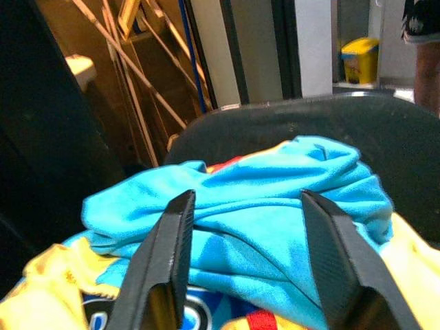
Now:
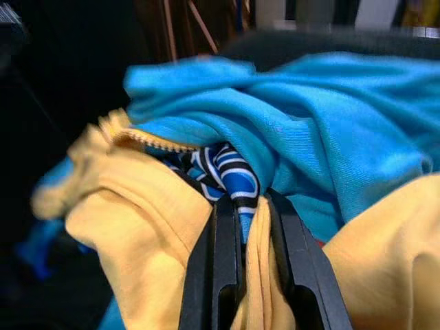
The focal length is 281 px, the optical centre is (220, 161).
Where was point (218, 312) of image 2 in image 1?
on the gripper
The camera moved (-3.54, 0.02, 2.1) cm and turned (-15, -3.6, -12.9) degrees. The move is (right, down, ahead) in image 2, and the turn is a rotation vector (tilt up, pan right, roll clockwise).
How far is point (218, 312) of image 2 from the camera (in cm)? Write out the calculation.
In image 1: it moves with the camera, so can't triangulate
Depth ≈ 6.6 cm
